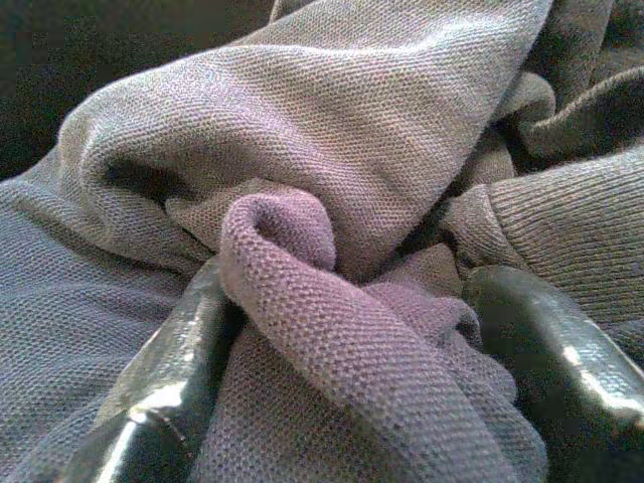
What's the distance from my viewpoint to pixel (90, 262) in cm? -> Around 9.8 centimeters.
How far from the camera would you say pixel (482, 196) is in cm? -> Around 9.1 centimeters.
Give the depth of pixel (532, 421) relative to the camera. Report lengths in cm. -> Around 6.6 centimeters.
Can you tell how far pixel (235, 146) is from the camera in cm? -> Around 8.1 centimeters.
Using depth, how far is pixel (482, 196) from pixel (90, 262) in cm? -> Around 9.3 centimeters.
Under 20 centimeters from the camera, pixel (332, 134)? Yes or no? -> Yes.
